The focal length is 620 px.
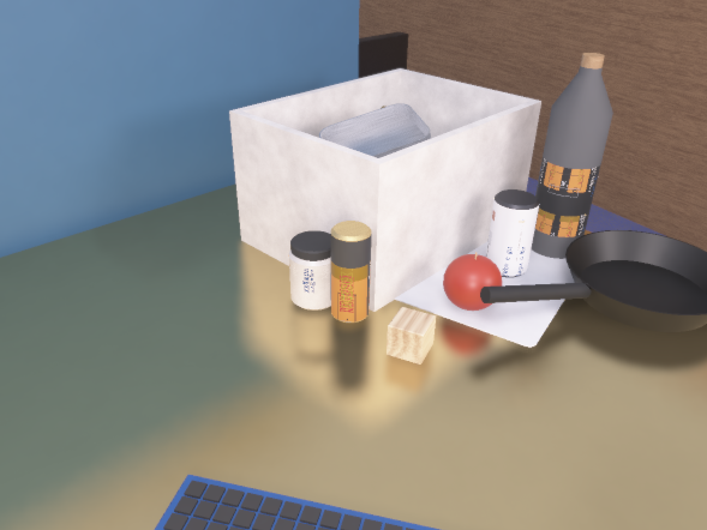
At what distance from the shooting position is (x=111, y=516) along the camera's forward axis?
1.886 feet

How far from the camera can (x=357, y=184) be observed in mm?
794

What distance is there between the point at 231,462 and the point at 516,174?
671mm

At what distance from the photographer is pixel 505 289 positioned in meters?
0.79

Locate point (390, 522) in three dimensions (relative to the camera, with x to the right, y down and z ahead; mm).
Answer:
(34, 234, 555)

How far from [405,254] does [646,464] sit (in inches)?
15.76

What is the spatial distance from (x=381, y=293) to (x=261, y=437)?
0.28m

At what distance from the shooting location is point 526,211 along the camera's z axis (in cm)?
88.6

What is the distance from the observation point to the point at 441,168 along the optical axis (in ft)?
2.81

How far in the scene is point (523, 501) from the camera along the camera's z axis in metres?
0.59

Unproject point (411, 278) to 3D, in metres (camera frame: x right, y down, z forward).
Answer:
(0.086, 0.020, 0.907)

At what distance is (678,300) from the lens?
89.0 cm

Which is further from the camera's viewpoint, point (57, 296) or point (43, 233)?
point (43, 233)

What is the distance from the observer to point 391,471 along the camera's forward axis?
2.042 feet

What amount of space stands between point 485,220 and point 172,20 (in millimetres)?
623

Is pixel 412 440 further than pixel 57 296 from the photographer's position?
No

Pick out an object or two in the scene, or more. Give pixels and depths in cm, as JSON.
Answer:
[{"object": "pan", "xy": [637, 281], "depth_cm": 93.5}, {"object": "can", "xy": [511, 230], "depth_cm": 90.2}, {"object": "jar", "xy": [311, 270], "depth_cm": 82.7}]
